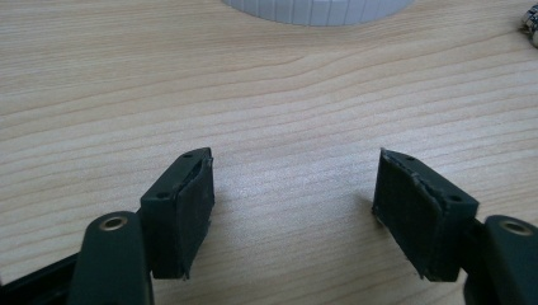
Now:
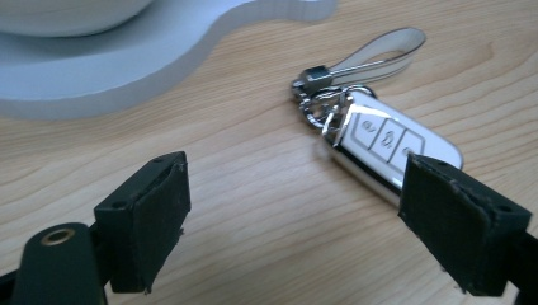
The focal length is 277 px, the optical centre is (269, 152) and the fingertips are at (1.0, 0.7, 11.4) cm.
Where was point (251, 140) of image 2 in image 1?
[486, 58]
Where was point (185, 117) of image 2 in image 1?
[417, 34]
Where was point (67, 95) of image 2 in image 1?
out of view
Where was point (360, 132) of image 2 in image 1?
out of view
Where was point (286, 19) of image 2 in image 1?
out of view
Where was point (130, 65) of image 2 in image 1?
out of view
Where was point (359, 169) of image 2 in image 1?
out of view
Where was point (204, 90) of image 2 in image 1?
[428, 16]
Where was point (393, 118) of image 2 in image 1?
out of view
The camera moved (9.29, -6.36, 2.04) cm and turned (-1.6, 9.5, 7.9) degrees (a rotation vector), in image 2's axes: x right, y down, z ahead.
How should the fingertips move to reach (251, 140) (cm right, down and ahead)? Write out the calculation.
Match in image 1: (486, 58)
Lens distortion: small
Corrected for the turn = (486, 58) rotated by (1.6, -9.5, -7.9) degrees = (408, 36)
Shift in x = 408 - 251 = 157 px
Pixels from centre = 408 - 269 = 139 px
Depth = (focal length · move right - pixels from centre · move ahead) / shift = (277 · 9.29 - 139 · 2.04) / 157 = (2573.33 - 283.56) / 157 = 2289.77 / 157 = 14.6 cm
Right of the camera = (x - centre x) · depth / focal length = (251 - 269) · 14.6 / 277 = -0.9 cm
Down from the camera = (y - centre y) · depth / focal length = (140 - 152) · 14.6 / 277 = -0.6 cm
Offset = (right, down, depth) - fingertips = (-0.9, -0.6, 14.6) - (1.0, 0.7, 11.4) = (-1.9, -1.3, 3.2) cm
Would the fingertips close on that exact spot? no
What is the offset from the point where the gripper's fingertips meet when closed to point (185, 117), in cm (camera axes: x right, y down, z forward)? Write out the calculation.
Match in image 1: (417, 34)
Lens distortion: small
Corrected for the turn = (417, 34) rotated by (1.6, -9.5, -7.9) degrees = (347, 18)
Shift in x = 347 - 185 = 162 px
Pixels from centre = 347 - 269 = 78 px
Depth = (focal length · move right - pixels from centre · move ahead) / shift = (277 · 9.29 - 78 · 2.04) / 162 = (2573.33 - 159.12) / 162 = 2414.21 / 162 = 14.9 cm
Right of the camera = (x - centre x) · depth / focal length = (185 - 269) · 14.9 / 277 = -4.5 cm
Down from the camera = (y - centre y) · depth / focal length = (117 - 152) · 14.9 / 277 = -1.9 cm
Offset = (right, down, depth) - fingertips = (-4.5, -1.9, 14.9) - (1.0, 0.7, 11.4) = (-5.5, -2.6, 3.5) cm
Would the fingertips close on that exact spot? no
